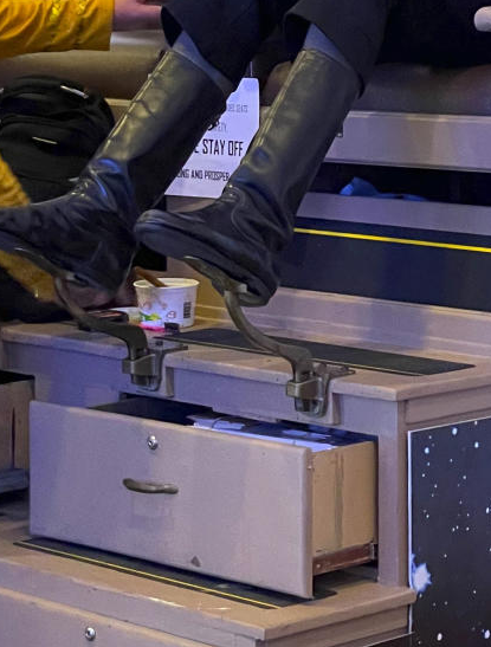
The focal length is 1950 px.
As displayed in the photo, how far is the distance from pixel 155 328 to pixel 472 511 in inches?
21.2

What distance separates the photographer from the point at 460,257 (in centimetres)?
261

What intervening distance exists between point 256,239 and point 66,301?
35 cm

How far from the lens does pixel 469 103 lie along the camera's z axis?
8.34 ft

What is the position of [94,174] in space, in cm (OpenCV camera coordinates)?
(-20, -19, 251)

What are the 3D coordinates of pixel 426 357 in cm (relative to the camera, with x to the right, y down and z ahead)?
(24, 4, 257)

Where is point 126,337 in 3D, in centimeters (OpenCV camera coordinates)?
(-16, 2, 260)

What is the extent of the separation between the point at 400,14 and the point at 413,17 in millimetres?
19

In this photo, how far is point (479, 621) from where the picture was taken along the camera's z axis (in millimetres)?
2523

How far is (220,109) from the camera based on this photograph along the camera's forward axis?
264 cm

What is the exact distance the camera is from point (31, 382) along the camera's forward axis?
9.25 feet

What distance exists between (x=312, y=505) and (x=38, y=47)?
0.98m

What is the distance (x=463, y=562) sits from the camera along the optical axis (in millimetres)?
2490

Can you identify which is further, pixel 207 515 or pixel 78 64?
pixel 78 64

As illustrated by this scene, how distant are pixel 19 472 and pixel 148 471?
39cm

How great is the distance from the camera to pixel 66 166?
2894mm

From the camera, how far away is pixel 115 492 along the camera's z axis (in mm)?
2532

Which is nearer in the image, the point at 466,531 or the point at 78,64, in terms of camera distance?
the point at 466,531

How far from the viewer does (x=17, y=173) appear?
9.37 ft

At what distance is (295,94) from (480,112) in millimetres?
267
